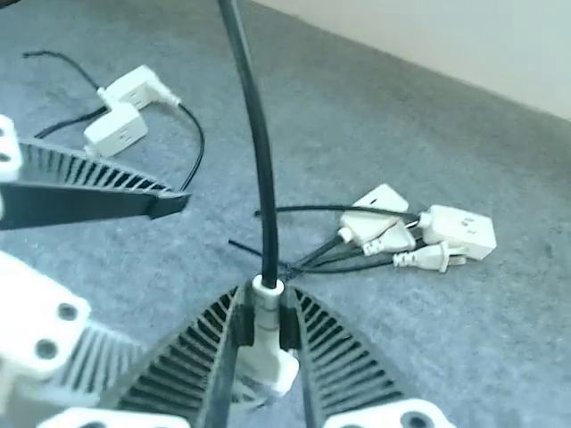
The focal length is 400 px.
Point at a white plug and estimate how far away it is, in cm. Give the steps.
Pixel: (465, 229)
Edges: (420, 220), (496, 242)
Size in pixels = √((496 - 420)² + (242 - 220)²) = 79 px
Actual size ≈ 5.6 cm
Distance from the camera = focal length · actual size / size in pixels = 400 · 5.6 / 79 = 28.4 cm
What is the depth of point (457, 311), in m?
0.283
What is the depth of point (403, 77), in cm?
43.2
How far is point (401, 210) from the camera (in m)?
0.309
